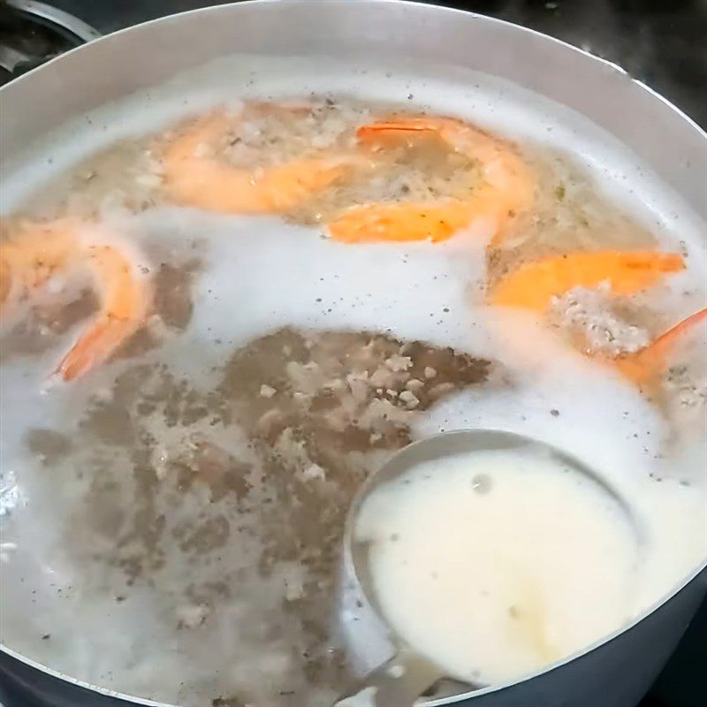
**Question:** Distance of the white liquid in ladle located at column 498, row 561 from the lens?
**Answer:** 18.5 inches.

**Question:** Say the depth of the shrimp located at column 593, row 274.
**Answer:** 21.5 inches.

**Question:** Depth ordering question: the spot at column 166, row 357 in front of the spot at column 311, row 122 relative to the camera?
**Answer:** Yes.

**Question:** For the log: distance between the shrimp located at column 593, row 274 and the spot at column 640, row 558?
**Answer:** 4.6 inches.

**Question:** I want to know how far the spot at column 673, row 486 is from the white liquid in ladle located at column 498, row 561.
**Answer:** 2.6 inches.

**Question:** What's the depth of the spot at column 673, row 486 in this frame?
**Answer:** 19.5 inches.

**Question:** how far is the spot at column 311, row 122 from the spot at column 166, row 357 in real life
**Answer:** 5.1 inches.

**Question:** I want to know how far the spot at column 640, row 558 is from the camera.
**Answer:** 18.6 inches.

